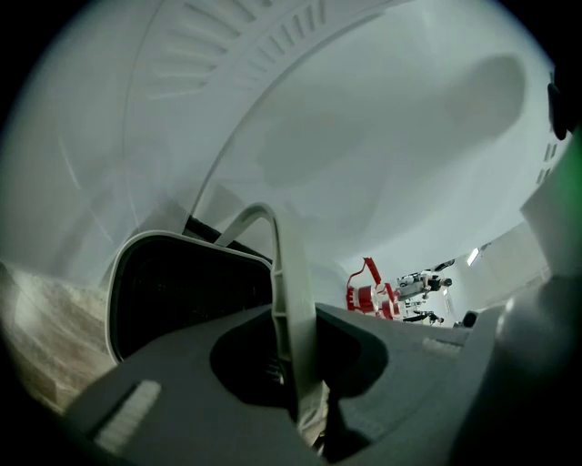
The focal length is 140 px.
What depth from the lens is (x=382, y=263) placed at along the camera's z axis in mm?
554

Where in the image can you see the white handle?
(284,272)

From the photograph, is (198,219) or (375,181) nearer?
(375,181)

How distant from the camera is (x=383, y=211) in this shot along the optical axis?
0.330m

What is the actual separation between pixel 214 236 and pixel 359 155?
0.527 meters

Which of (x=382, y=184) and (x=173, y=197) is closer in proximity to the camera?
(x=382, y=184)

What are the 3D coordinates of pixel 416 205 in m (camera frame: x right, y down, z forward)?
(0.331, -0.079, 0.294)

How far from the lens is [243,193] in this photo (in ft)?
1.090

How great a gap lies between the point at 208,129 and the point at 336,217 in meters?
0.364

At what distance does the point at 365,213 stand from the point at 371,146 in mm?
179

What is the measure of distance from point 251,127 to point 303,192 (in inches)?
6.90

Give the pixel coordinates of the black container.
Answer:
(181, 296)

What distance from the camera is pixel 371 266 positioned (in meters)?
0.323

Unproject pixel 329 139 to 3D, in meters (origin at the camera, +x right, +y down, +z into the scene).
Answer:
(0.066, -0.172, 0.215)

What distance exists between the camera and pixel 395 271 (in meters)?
0.617

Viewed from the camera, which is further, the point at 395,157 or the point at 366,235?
the point at 366,235

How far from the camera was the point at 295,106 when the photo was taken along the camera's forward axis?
17.6 centimetres

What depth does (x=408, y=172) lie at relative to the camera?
0.763ft

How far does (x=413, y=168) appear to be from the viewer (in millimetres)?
223
